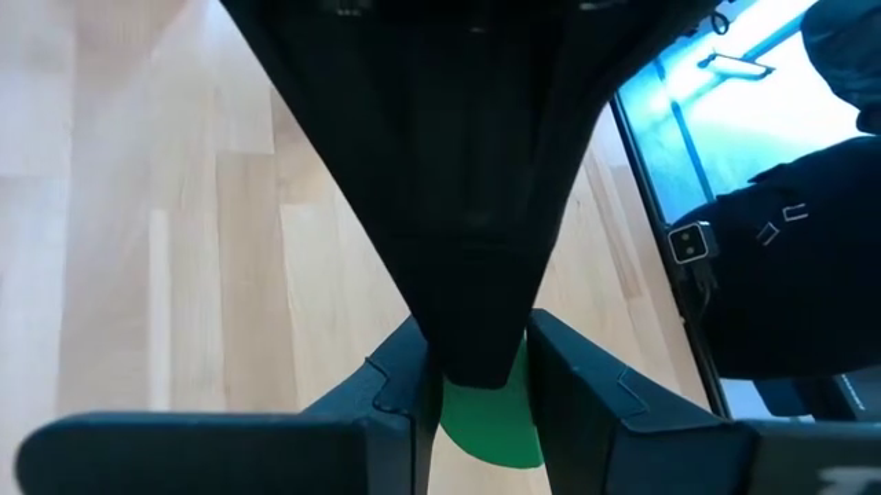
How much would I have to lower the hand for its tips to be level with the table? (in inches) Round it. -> About 11 in
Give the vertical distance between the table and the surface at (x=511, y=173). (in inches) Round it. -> About 13 in
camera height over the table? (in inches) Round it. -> About 14 in
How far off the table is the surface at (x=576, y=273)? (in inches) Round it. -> About 0 in
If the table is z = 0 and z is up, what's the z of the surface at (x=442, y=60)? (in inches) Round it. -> About 13 in
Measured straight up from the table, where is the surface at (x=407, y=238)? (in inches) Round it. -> About 13 in
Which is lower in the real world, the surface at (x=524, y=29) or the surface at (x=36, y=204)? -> The surface at (x=36, y=204)
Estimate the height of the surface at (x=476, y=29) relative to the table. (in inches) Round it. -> About 13 in
